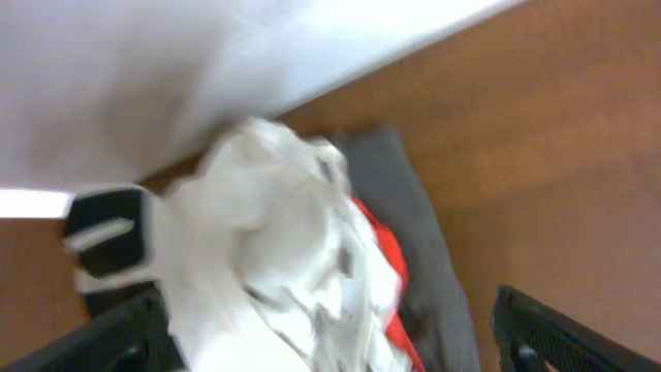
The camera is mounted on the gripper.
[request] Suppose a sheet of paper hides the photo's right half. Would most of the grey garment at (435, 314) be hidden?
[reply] Yes.
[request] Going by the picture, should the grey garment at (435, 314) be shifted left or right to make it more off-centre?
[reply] Right.
